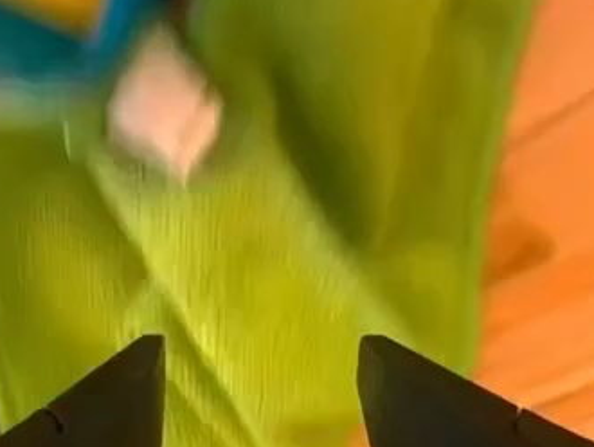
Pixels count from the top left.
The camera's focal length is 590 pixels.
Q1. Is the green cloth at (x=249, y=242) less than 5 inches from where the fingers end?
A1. yes

